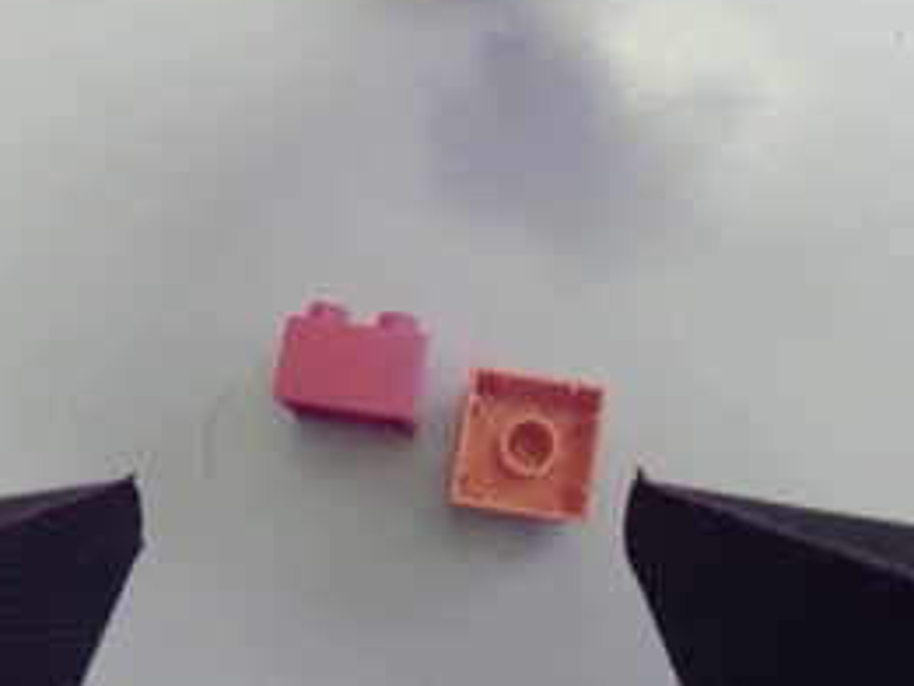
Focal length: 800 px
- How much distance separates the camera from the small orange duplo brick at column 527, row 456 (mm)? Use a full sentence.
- The camera sees the small orange duplo brick at column 527, row 456 at a depth of 179 millimetres.
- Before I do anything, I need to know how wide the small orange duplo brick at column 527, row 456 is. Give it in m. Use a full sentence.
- The span of the small orange duplo brick at column 527, row 456 from edge to edge is 0.033 metres.
